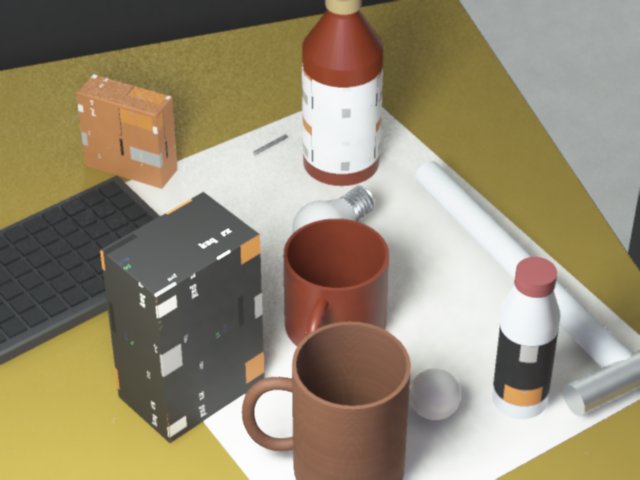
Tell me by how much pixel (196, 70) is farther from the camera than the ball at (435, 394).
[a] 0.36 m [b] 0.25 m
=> a
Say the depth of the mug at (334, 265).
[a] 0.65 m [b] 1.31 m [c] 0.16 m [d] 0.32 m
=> b
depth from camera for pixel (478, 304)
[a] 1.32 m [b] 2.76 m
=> a
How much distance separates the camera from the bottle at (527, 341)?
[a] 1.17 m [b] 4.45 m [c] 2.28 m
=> a
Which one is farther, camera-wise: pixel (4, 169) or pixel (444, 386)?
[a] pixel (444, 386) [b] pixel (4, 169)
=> b
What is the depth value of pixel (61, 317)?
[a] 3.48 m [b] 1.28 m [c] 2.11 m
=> b
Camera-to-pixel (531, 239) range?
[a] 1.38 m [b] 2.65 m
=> a
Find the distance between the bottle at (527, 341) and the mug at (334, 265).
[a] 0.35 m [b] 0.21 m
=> b
